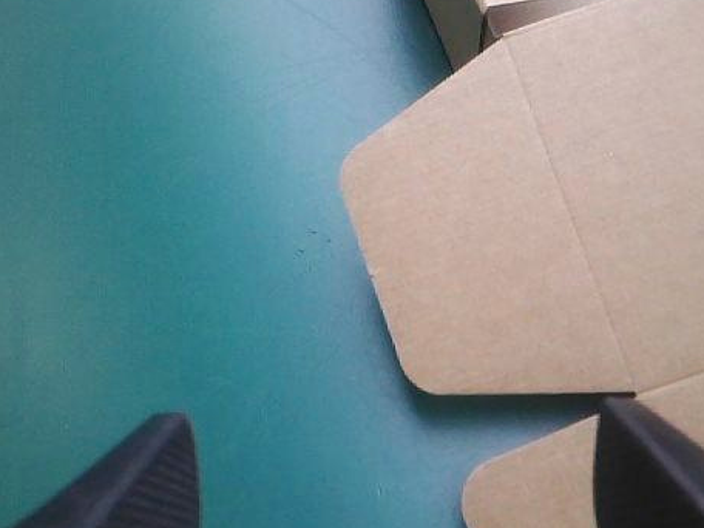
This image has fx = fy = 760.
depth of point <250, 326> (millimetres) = 420
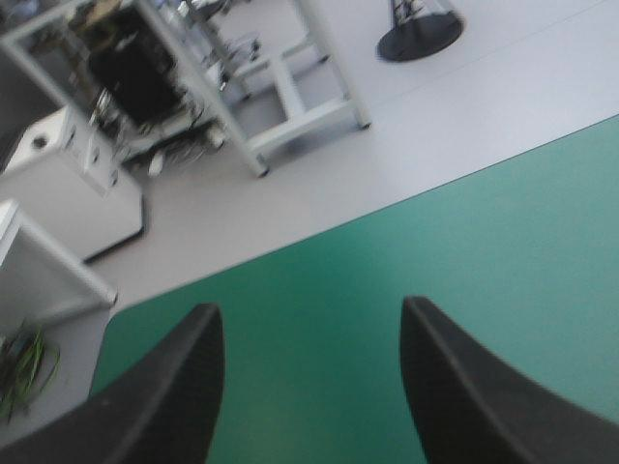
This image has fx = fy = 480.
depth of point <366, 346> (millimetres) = 477
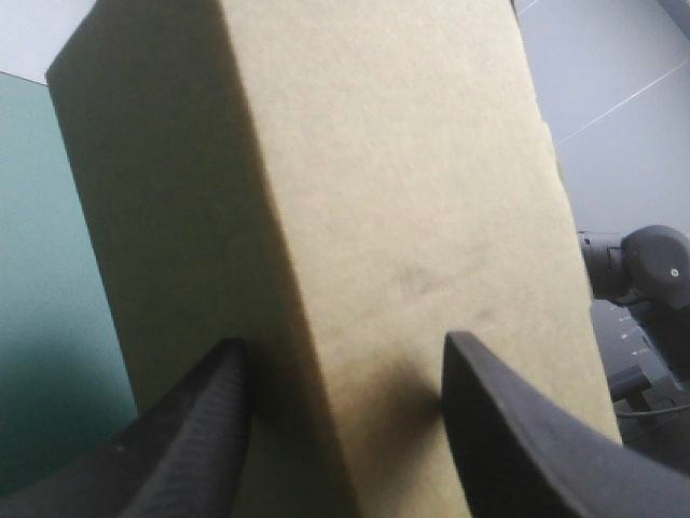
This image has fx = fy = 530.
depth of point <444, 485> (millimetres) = 123
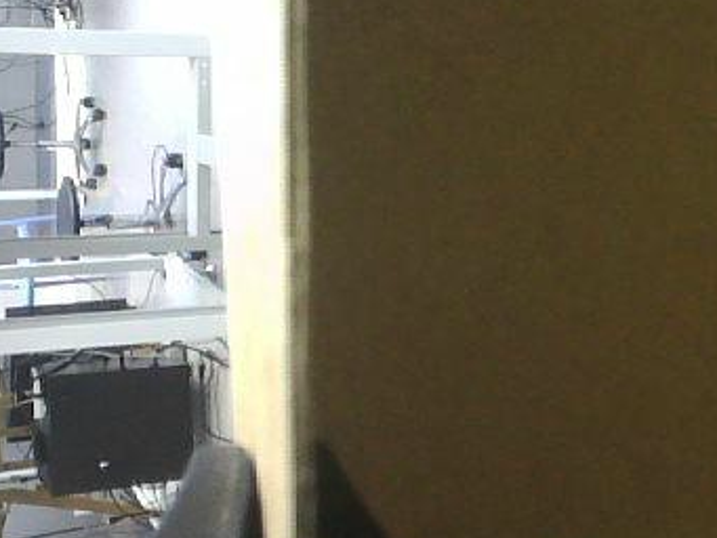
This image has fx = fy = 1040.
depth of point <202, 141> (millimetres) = 2862
